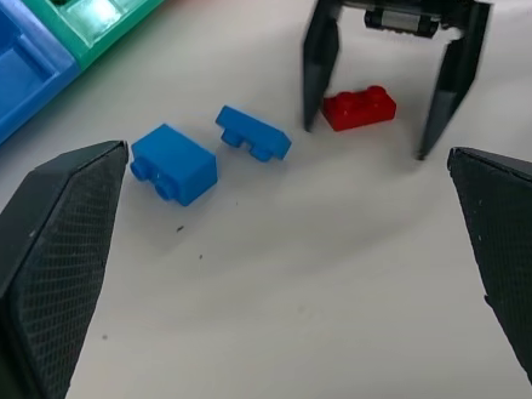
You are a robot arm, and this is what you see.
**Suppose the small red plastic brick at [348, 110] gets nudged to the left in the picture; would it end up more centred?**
yes

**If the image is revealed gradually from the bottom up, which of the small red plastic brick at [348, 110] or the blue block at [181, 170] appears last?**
the small red plastic brick

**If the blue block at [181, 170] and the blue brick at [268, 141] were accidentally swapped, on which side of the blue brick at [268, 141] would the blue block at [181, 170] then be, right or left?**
right

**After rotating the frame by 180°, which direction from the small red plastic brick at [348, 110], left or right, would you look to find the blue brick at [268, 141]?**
right

